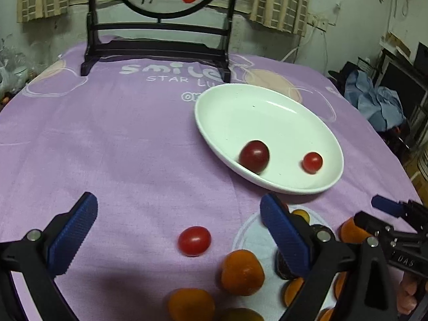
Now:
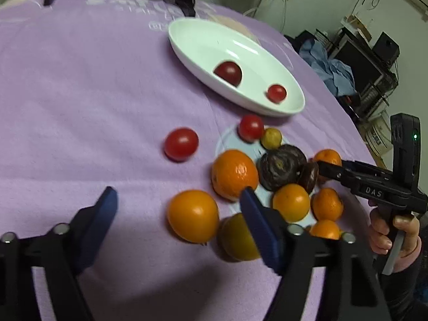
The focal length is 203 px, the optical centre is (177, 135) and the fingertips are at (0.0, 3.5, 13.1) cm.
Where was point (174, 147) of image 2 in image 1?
[187, 245]
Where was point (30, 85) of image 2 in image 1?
[62, 173]
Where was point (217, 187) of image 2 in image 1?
[223, 283]
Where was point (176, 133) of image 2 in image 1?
[189, 233]
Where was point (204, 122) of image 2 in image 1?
[226, 212]
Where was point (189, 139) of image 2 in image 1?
[201, 238]
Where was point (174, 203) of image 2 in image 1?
[173, 299]
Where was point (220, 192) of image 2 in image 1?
[225, 287]
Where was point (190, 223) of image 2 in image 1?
[184, 316]
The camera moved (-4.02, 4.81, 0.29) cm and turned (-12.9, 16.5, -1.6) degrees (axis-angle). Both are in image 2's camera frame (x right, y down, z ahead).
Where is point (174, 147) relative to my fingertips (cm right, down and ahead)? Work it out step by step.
Same point in image 1: (187, 245)
Lens distortion: noticeable, but triangulation still works here
Corrected for the turn = (187, 245) rotated by (12.9, -16.5, 1.6) degrees = (127, 193)
Shift in x = 127 - 174 = -47 px
Pixels from centre = 127 - 177 = -50 px
Depth = (focal length × move right - pixels from centre × move ahead) / shift = (203 × (-4.02) - (-50) × 0.29) / (-47) = (-816.06 - (-14.5)) / (-47) = -801.56 / (-47) = 17.1 cm
Right of the camera = (x - centre x) × depth / focal length = (174 - 177) × 17.1 / 203 = -0.3 cm
Down from the camera = (y - centre y) × depth / focal length = (147 - 135) × 17.1 / 203 = 1.0 cm
From the fingertips = (right, down, depth) - fingertips = (-0.3, 1.0, 17.1) - (0.0, 3.5, 13.1) = (-0.3, -2.5, 4.0) cm
Between the fingers? no
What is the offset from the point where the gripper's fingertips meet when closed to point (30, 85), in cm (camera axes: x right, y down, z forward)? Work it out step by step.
Same point in image 1: (62, 173)
Lens distortion: too large to triangulate
Depth by eye ≈ 16.4 cm
Right of the camera ≈ -15.2 cm
Down from the camera ≈ -5.2 cm
From the fingertips = (right, down, depth) - fingertips = (-15.2, -5.2, 16.4) - (0.0, 3.5, 13.1) = (-15.2, -8.7, 3.3) cm
Between the fingers? no
